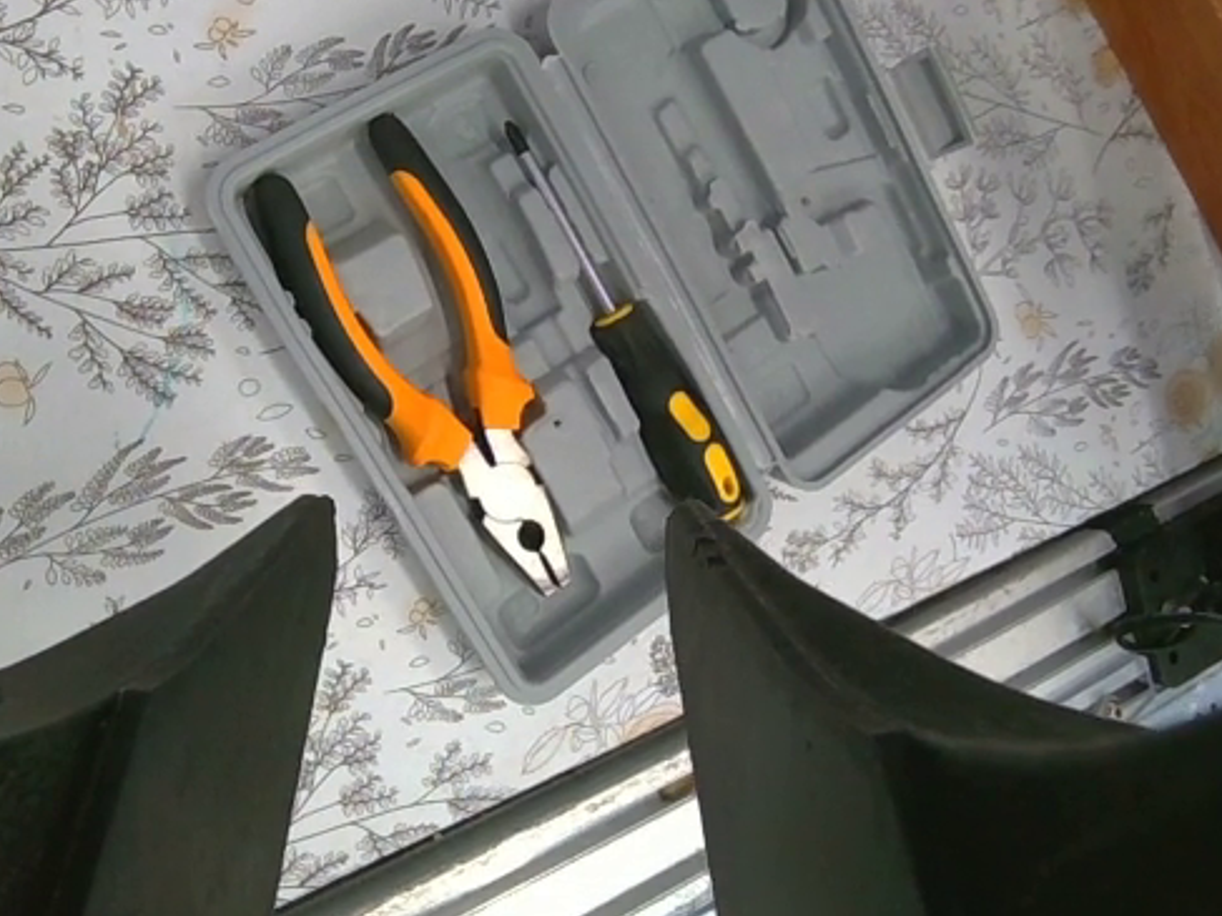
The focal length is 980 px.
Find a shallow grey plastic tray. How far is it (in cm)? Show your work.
Pixel: (723, 129)
Opposite edges: (500, 32), (782, 477)
Size in the image = sqrt((782 - 500)^2 + (477 - 32)^2) = 527 px
Physical size: about 18.7 cm
Depth = focal length * physical size / size in the image = 980 * 18.7 / 527 = 34.8 cm
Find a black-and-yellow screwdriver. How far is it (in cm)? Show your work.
Pixel: (683, 442)
Opposite edges: (591, 335), (647, 307)
Size in the image = sqrt((647 - 591)^2 + (335 - 307)^2) = 63 px
Physical size: about 2.2 cm
Depth = focal length * physical size / size in the image = 980 * 2.2 / 63 = 34.2 cm
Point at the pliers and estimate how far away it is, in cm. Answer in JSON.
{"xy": [483, 452], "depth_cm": 32.0}
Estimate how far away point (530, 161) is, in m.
0.332
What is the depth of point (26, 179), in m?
0.291
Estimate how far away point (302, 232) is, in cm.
29.6
